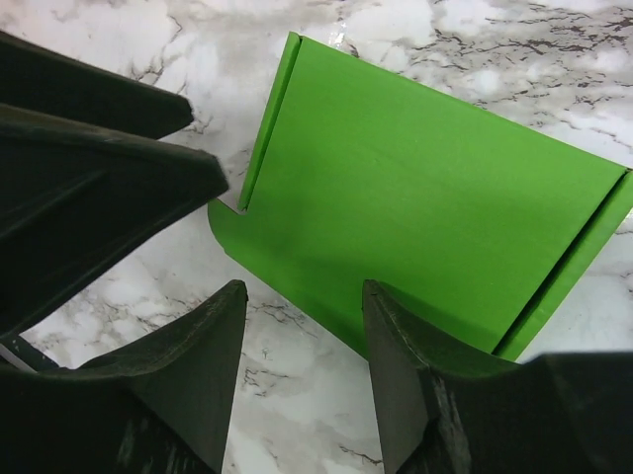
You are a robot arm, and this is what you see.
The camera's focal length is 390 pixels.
Any idea how far the point at x=470, y=234 is from the point at x=308, y=311 in centimetres? ~7 cm
Any idea how far the point at x=504, y=76 is from the point at x=538, y=170 in centimetres? ~6 cm
Any idea how far the point at x=128, y=63 is from the point at x=87, y=183 in centimetres? ~20 cm
Which has the larger distance to the camera, the point at x=444, y=204 or the point at x=87, y=183? the point at x=444, y=204
From where the camera is, is the point at x=504, y=76 the more distant one compared to the point at x=470, y=234? Return a boolean. true
Can you see whether the point at x=538, y=170 or the point at x=128, y=63 is farther from the camera? the point at x=128, y=63
Give the depth of the point at x=308, y=311 relative to the camera. Give it in centimetres. ~17 cm
